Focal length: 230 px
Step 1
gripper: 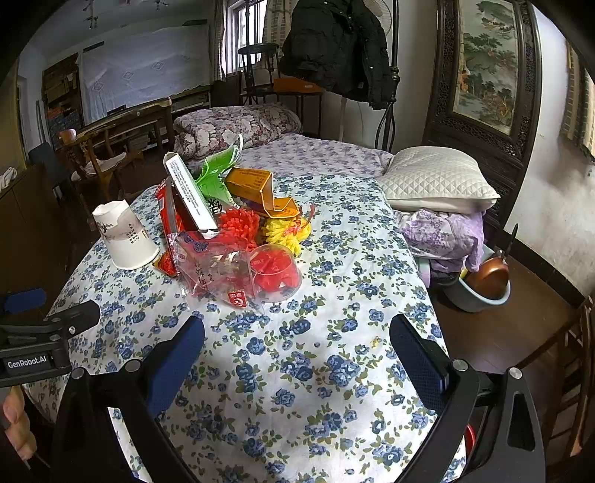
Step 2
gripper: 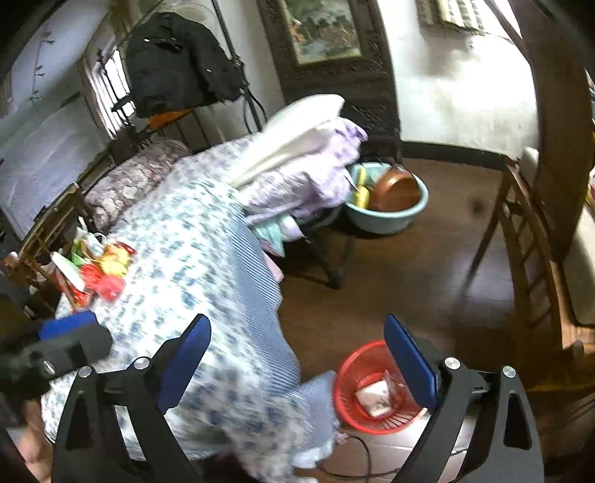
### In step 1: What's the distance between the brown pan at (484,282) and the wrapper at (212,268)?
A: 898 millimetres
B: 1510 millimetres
A

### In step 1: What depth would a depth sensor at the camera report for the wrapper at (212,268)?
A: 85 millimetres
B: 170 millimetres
B

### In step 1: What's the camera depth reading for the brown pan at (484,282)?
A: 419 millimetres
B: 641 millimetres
B

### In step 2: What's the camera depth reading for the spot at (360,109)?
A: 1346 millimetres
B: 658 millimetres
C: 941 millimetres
C

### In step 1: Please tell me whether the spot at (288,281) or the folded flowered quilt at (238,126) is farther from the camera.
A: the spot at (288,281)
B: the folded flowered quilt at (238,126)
B

